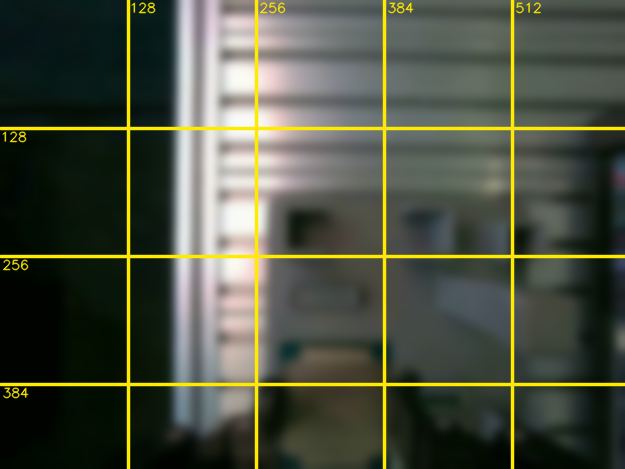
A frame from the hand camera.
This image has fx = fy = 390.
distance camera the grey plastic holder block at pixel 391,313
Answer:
Approx. 31.9 centimetres
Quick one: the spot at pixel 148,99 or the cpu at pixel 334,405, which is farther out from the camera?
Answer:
The spot at pixel 148,99
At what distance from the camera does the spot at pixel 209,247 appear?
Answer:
Approx. 32.5 centimetres
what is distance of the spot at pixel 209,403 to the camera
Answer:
Approx. 32.3 centimetres
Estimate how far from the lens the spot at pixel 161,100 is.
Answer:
Approx. 114.1 centimetres
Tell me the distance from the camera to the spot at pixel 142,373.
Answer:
Approx. 112.9 centimetres
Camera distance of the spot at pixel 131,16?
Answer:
Approx. 114.7 centimetres
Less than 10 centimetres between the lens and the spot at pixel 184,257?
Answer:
No
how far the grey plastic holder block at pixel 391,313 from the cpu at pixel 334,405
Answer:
Approx. 17.7 centimetres
